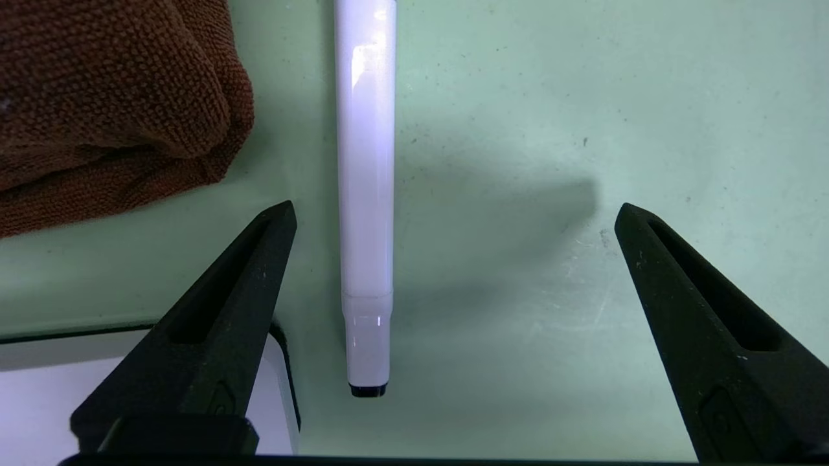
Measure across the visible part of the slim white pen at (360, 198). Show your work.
True span ≈ 1.5 cm
Endpoints: (339, 198), (393, 198)
Span in pixels = 393 - 339 = 54 px
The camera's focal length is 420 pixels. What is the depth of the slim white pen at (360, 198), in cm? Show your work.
Depth = focal length · true span / span in pixels = 420 · 1.5 / 54 = 11.7 cm
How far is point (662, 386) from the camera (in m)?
0.152
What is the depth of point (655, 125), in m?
0.127
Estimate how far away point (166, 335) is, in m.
0.073
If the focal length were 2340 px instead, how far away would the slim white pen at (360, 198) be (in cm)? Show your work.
Depth = focal length · true span / span in pixels = 2340 · 1.5 / 54 = 65.0 cm
